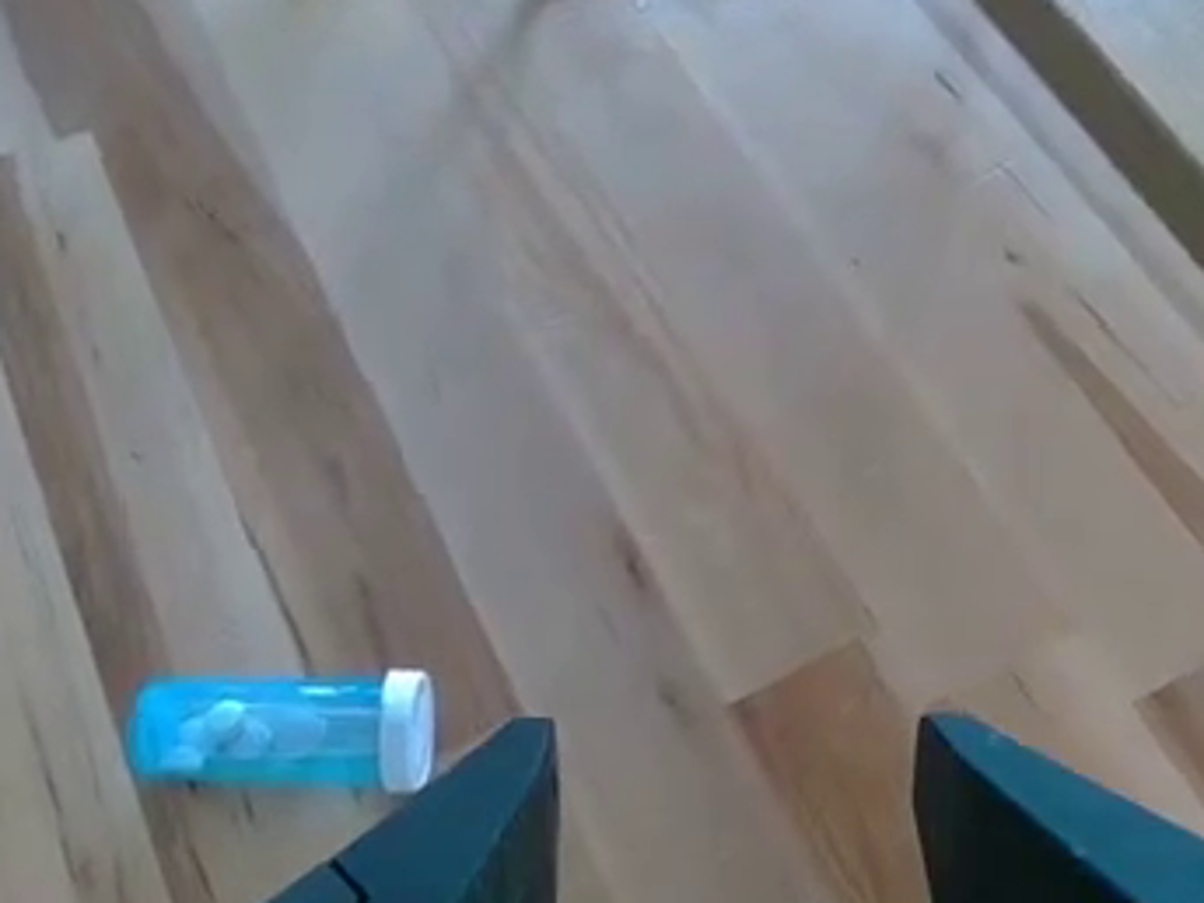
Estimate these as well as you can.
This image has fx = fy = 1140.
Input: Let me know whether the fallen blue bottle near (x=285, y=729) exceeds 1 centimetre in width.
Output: Yes.
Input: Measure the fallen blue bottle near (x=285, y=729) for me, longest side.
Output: 6.7 centimetres.
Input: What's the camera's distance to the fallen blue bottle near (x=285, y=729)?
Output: 24.9 centimetres.
